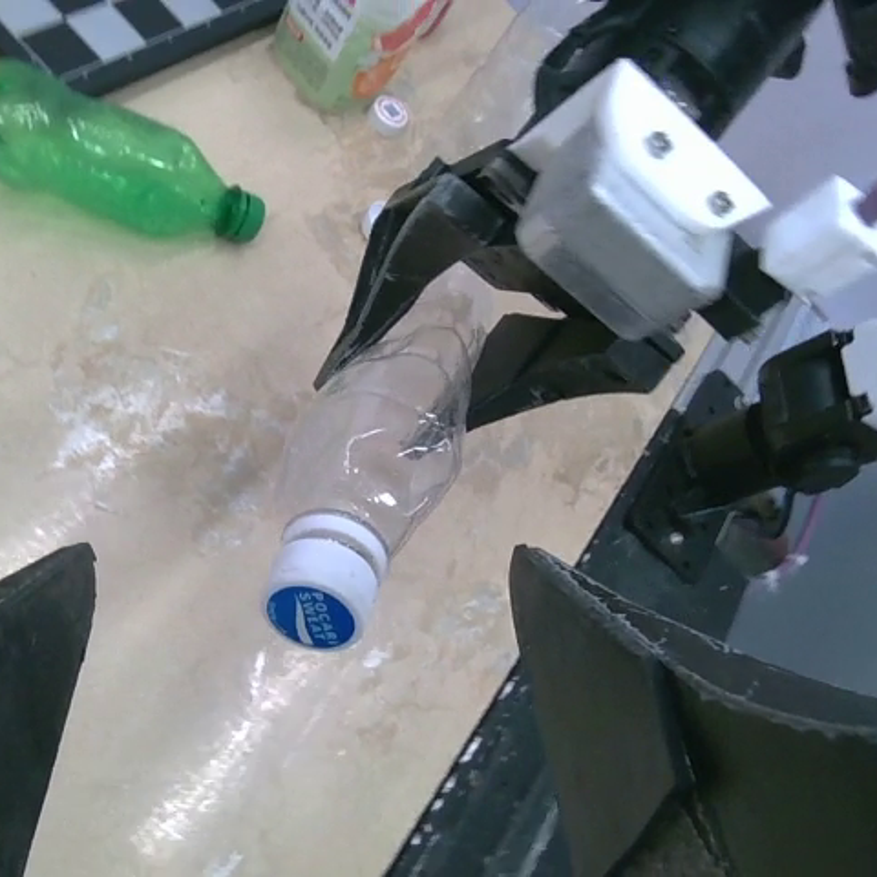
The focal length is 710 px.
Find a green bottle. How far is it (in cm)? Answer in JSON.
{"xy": [121, 165], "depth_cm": 38.6}
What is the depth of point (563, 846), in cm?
40.1
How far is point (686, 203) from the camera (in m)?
0.147
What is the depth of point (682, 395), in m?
0.593
